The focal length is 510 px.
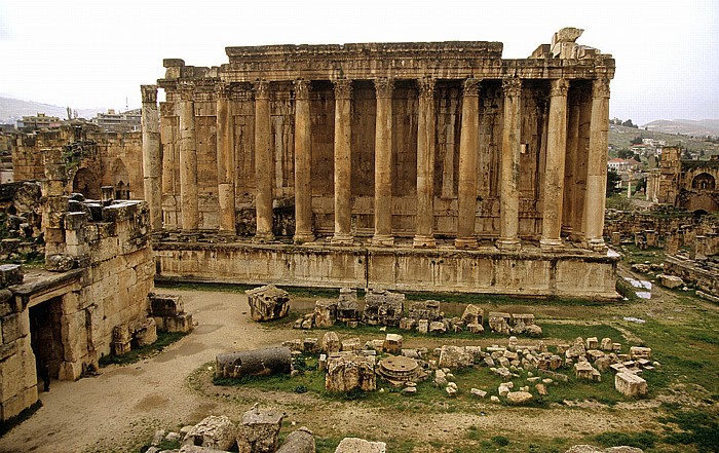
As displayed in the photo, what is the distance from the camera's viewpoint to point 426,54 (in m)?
22.3

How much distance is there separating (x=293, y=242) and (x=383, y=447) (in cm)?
1528

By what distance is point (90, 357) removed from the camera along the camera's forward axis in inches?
560

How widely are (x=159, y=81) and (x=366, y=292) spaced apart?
49.6ft

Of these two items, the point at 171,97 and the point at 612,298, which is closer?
the point at 612,298

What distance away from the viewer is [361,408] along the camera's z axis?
39.7ft

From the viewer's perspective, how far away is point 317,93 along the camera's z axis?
25.7m

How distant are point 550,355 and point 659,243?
25922mm

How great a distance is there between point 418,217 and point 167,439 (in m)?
15.0

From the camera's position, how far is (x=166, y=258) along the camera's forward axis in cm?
2403

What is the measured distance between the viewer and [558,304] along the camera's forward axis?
21.0m

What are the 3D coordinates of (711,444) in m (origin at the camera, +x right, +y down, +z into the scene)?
(7.28, 4.51, 10.47)

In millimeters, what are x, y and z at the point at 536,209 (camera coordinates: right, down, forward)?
(8711, -858, 24859)

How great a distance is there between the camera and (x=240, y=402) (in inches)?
492

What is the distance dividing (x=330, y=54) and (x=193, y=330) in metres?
13.2

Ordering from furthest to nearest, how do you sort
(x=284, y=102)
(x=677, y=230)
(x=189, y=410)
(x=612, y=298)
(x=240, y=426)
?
(x=677, y=230)
(x=284, y=102)
(x=612, y=298)
(x=189, y=410)
(x=240, y=426)

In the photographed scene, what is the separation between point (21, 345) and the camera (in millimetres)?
11758

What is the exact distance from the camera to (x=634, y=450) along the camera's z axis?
9.34 m

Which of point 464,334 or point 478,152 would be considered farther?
point 478,152

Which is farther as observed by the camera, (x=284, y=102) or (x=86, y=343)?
(x=284, y=102)

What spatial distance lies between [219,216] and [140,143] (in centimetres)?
1107

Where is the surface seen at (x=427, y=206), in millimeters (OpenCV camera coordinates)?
(3101, -886, 22953)

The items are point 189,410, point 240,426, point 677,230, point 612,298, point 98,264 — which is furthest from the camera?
point 677,230
